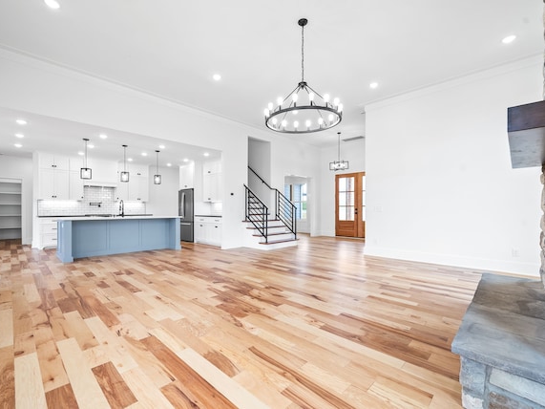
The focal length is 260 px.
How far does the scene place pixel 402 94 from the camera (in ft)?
18.4

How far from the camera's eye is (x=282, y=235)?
7851 mm

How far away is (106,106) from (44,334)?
4.12 meters

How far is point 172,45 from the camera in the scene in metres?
3.84

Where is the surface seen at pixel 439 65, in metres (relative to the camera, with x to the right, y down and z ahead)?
(2.86, -2.38, 4.62)

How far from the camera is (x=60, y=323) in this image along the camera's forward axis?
2.38 m

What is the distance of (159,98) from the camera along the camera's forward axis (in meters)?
5.51

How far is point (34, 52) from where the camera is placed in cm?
383

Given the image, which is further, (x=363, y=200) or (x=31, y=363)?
(x=363, y=200)

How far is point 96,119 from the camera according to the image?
4.65 meters

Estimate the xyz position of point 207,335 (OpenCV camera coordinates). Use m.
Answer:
(-0.56, 1.13, 2.22)

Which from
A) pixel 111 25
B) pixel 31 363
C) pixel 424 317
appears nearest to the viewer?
pixel 31 363

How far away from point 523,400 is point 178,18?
4540 mm

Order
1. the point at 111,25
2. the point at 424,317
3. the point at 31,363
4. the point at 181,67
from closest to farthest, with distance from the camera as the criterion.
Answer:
the point at 31,363
the point at 424,317
the point at 111,25
the point at 181,67

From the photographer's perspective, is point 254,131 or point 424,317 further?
point 254,131

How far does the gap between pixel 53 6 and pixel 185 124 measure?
3124 mm

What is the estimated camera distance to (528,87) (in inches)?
176

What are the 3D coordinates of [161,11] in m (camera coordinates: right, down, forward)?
(-1.39, -2.40, 3.20)

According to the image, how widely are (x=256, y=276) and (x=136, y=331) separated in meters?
2.12

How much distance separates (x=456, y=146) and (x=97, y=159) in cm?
968

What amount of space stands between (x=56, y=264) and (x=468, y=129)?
821cm

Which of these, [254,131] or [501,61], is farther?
[254,131]

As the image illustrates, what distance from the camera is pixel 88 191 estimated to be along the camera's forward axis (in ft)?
27.6
